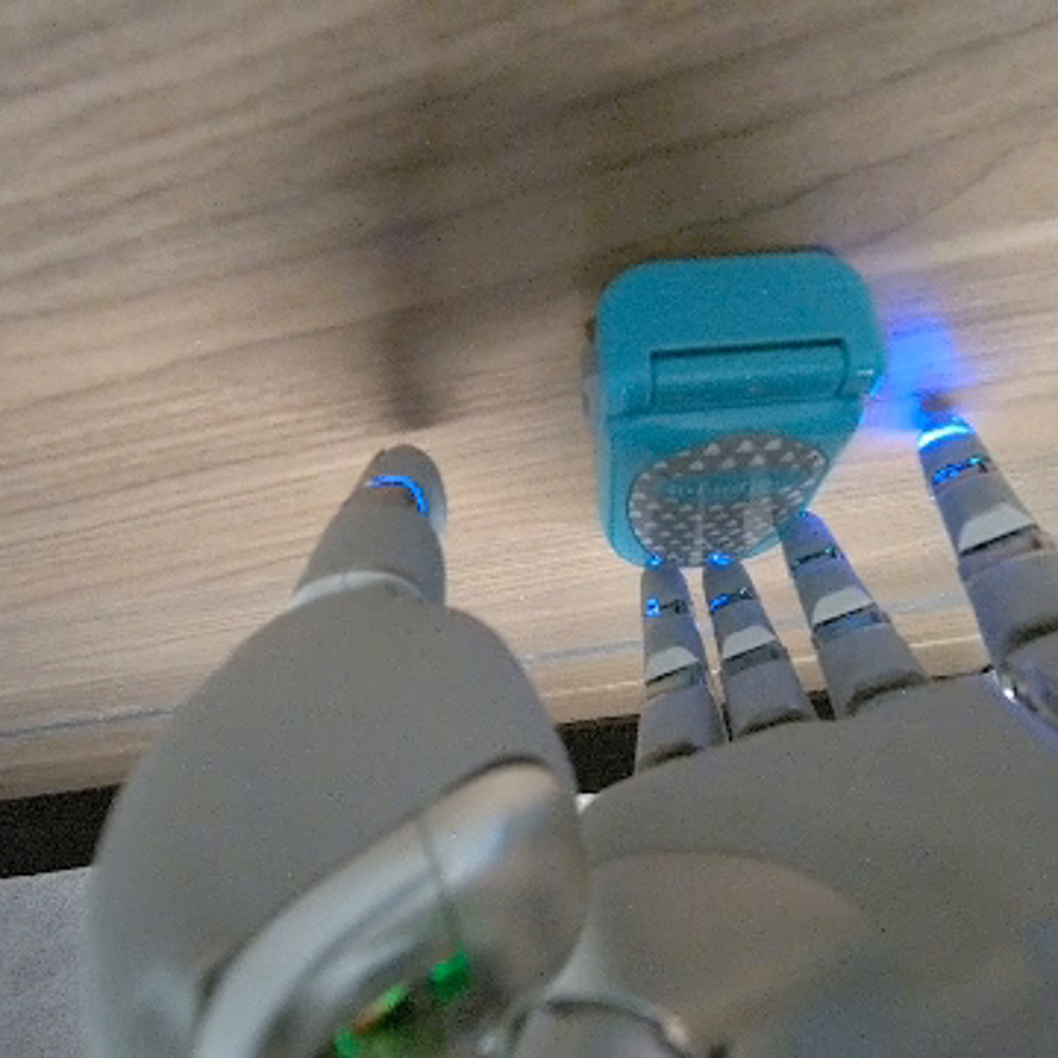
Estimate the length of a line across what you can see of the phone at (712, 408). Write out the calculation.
Physical size ≈ 5.1 cm
Edges: (592, 417), (871, 398)
Size in the image = √((871 − 592)² + (417 − 398)²) = 280 px
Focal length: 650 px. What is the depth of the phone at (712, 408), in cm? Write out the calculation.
Depth = focal length × physical size ÷ size in the image = 650 × 5.1 ÷ 280 = 11.8 cm
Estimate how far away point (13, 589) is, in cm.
22.6
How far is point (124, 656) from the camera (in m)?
0.300
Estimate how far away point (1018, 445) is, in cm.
19.9
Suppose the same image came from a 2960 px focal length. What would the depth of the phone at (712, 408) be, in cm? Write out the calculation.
Depth = focal length × physical size ÷ size in the image = 2960 × 5.1 ÷ 280 = 53.9 cm
